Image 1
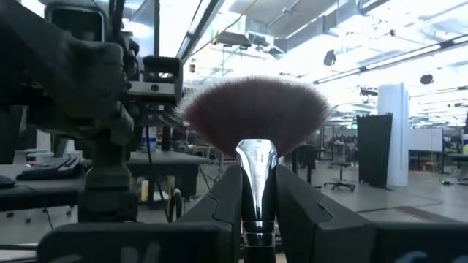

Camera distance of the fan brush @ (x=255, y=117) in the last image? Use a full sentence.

The depth at the fan brush @ (x=255, y=117) in the last image is 0.12 m.

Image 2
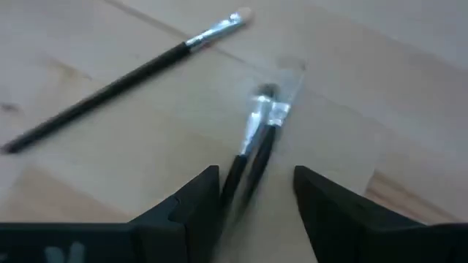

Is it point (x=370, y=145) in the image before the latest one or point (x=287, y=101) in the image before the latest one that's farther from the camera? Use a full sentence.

Between point (x=370, y=145) in the image before the latest one and point (x=287, y=101) in the image before the latest one, the more distant from the lens is point (x=370, y=145) in the image before the latest one.

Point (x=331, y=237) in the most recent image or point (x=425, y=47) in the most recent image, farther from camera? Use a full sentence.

Out of point (x=331, y=237) in the most recent image and point (x=425, y=47) in the most recent image, the one further from the camera is point (x=425, y=47) in the most recent image.

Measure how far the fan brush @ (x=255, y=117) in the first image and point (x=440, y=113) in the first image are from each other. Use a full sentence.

Between the fan brush @ (x=255, y=117) in the first image and point (x=440, y=113) in the first image, the distance is 6.58 m.

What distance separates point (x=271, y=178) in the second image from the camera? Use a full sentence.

The depth at point (x=271, y=178) in the second image is 0.11 m.

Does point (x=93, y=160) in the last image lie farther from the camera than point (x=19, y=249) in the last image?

yes

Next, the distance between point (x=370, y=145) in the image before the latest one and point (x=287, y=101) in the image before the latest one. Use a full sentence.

distance from point (x=370, y=145) in the image before the latest one to point (x=287, y=101) in the image before the latest one is roughly 5.79 m

